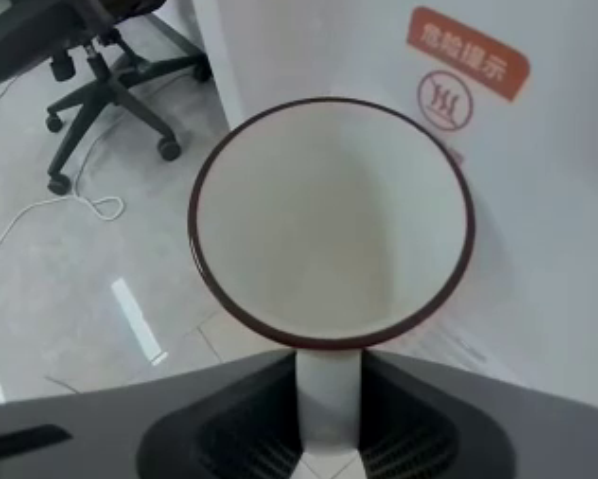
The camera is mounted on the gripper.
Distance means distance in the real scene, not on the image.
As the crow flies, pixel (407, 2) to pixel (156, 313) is 73.4 cm.
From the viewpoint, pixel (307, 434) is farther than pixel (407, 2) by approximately 4.4 cm.
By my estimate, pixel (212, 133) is 86.8 cm from the camera.
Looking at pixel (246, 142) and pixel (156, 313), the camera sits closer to pixel (246, 142).
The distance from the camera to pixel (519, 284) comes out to 8.0 cm.
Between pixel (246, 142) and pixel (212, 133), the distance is 86.6 cm.
